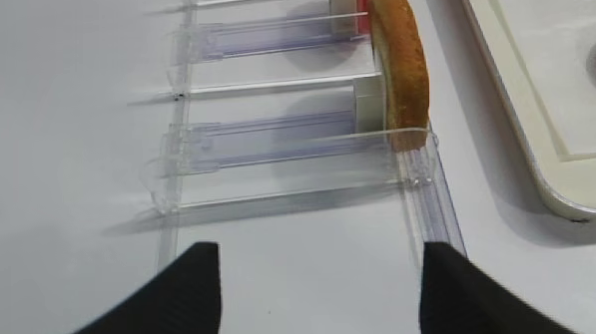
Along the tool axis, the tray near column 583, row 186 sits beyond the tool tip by 17.9 centimetres.
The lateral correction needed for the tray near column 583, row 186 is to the right.
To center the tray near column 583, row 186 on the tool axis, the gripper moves 16.7 centimetres right and 5.7 centimetres down.
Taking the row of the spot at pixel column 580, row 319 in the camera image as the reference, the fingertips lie above it.
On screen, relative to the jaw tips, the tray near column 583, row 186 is higher.
